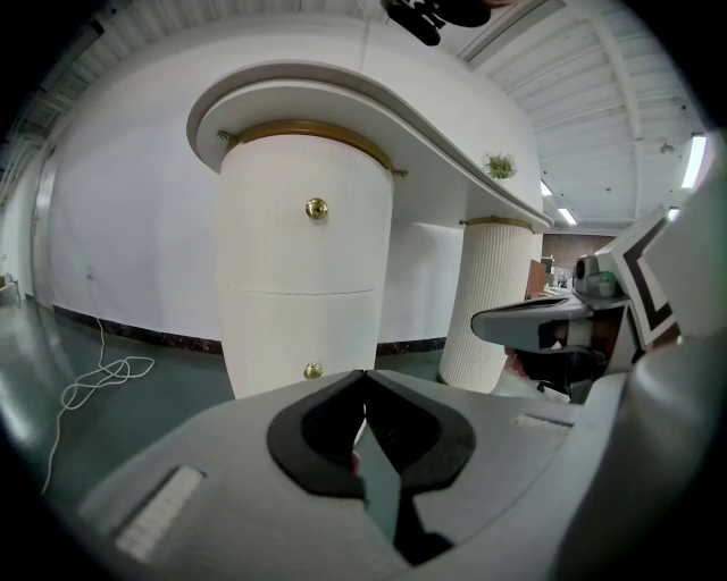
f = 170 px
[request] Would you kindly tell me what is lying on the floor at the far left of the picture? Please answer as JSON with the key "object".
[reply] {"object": "white cable"}
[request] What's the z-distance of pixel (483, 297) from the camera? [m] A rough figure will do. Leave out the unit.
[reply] 0.57
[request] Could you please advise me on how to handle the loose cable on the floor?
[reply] Please lift it gently and coil it loosely without tugging, as one end may be attached to something.
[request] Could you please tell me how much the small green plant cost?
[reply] Sorry, the photo can't show that.
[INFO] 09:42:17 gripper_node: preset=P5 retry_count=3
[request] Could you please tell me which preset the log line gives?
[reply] The preset given in the log line is P5.
